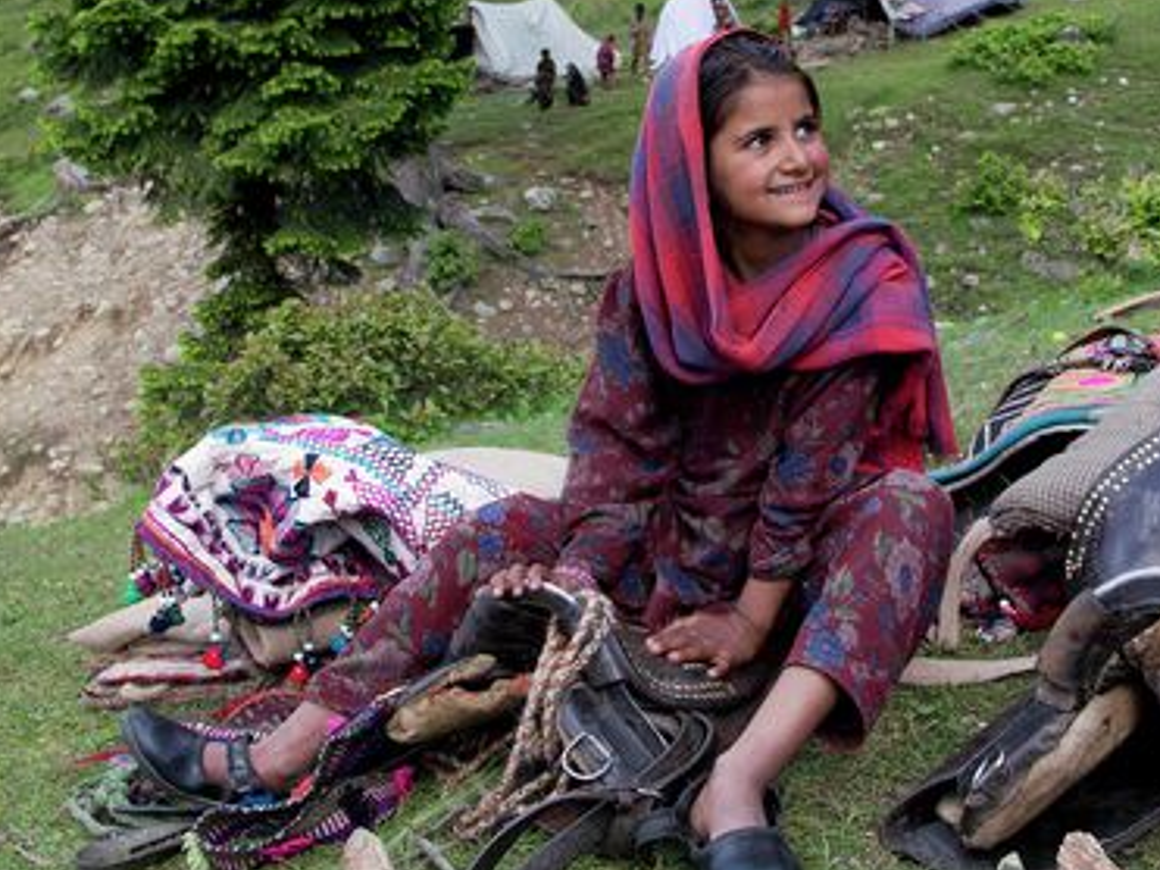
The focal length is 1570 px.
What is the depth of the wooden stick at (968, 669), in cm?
344.1
